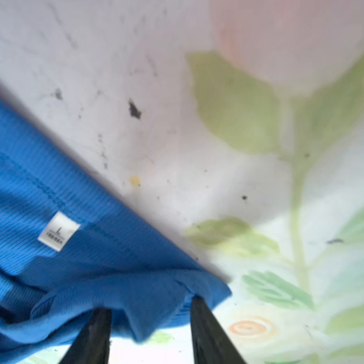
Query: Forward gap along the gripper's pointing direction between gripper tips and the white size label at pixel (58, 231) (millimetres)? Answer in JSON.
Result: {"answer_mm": 20}
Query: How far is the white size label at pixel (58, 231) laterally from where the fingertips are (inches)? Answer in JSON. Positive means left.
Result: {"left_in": 1.8}
